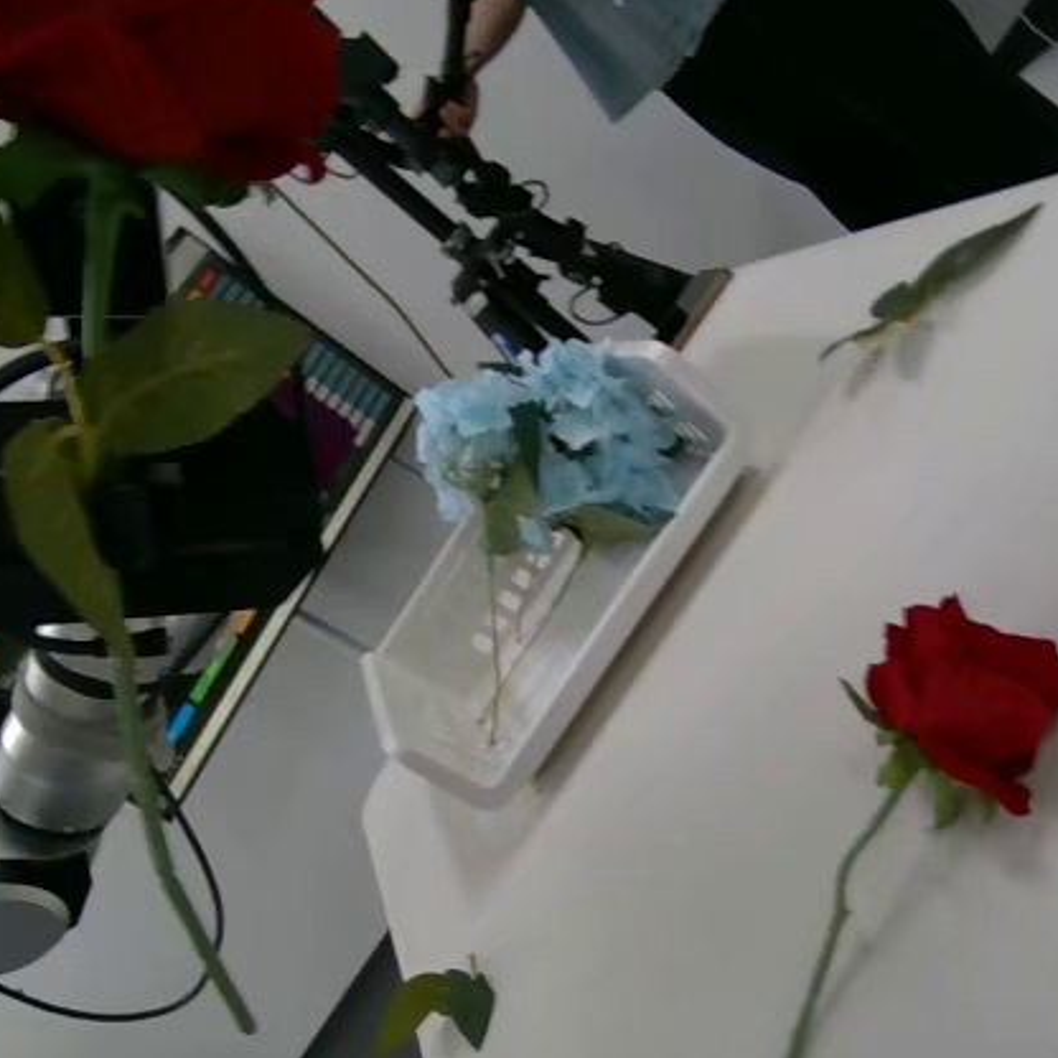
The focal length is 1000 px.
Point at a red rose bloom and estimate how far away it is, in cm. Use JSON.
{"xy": [982, 708], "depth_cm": 38.5}
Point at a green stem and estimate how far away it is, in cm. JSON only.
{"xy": [799, 1041], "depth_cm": 43.3}
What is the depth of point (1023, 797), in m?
0.388
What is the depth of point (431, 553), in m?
2.594
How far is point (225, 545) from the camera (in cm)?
30.5
